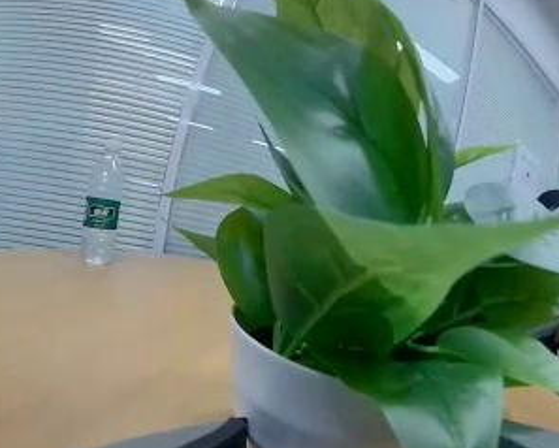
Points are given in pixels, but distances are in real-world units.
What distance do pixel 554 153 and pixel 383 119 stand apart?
2471 millimetres

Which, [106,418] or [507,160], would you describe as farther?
[507,160]

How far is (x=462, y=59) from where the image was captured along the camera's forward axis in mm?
1209

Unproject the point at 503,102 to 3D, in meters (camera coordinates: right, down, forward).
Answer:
(1.234, -0.782, 1.312)

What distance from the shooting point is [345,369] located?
8.4 cm

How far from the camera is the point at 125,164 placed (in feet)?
2.890

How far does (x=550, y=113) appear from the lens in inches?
58.69

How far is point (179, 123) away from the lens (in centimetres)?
90.8

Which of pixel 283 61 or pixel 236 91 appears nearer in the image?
pixel 283 61

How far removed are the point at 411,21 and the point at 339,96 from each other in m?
1.469

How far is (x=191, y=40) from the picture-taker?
2.974 feet

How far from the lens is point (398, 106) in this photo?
0.093m

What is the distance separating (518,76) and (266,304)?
7.145ft

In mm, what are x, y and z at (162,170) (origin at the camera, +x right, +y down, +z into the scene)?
(-364, -172, 907)

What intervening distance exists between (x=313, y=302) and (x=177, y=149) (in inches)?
36.01

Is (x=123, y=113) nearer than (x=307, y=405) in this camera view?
No

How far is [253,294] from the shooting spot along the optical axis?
116 mm

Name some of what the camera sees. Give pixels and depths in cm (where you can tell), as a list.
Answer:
- water bottle (98, 232)
- white ribbed flower pot (309, 447): 8.7 cm
